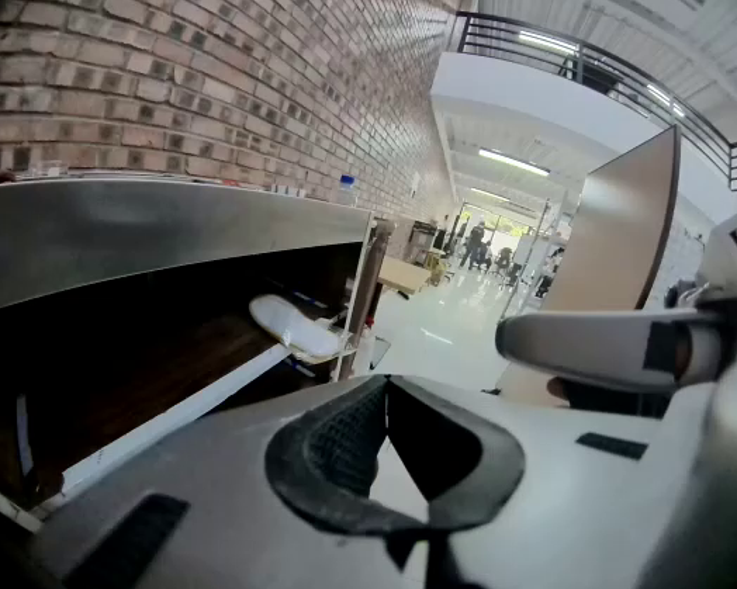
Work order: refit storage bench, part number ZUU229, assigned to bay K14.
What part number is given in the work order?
ZUU229
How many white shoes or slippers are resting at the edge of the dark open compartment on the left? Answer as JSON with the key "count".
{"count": 1}
Which would the camera see as farther away: the spot at (x=433, y=107) or the spot at (x=348, y=214)?
The spot at (x=433, y=107) is the more distant one.
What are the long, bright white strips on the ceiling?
Ceiling lights
Along the viewing direction, how far away is the slipper near (x=296, y=329)? Round it.
I'd say 0.5 metres.
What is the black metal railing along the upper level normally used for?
It keeps people from falling off the edge of the upper floor.
